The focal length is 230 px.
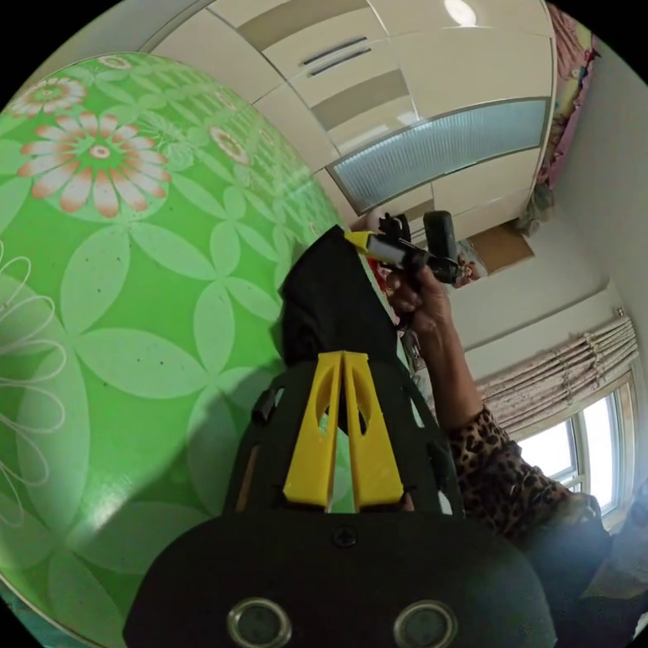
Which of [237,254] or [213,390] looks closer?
[213,390]

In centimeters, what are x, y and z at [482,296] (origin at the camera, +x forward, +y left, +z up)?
(212.2, -165.8, 33.5)

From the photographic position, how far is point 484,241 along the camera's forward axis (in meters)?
2.166

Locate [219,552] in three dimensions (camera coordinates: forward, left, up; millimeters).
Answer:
(35, 26, -53)

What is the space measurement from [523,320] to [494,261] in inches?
27.52

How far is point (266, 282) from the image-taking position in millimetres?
228

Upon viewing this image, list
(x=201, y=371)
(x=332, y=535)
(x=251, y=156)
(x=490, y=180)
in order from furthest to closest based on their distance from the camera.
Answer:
(x=490, y=180), (x=251, y=156), (x=201, y=371), (x=332, y=535)

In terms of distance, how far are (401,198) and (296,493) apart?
1.733m

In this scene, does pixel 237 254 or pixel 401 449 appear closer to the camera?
pixel 401 449

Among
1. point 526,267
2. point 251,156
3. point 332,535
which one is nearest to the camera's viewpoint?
point 332,535

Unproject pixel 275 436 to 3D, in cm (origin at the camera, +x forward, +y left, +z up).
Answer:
(7.4, 1.7, -3.8)

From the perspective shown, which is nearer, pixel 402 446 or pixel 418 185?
pixel 402 446

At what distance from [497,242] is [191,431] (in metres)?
2.971

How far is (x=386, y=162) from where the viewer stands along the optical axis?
1136 mm

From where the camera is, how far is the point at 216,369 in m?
0.135

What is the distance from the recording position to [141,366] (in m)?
0.094

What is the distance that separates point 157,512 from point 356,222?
1710 millimetres

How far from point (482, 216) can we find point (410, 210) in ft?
2.790

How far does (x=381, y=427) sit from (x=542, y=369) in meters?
2.382

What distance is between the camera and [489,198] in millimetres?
1520

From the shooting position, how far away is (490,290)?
2.095 metres

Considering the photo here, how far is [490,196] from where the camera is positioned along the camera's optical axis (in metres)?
1.502

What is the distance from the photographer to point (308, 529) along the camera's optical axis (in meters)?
0.041
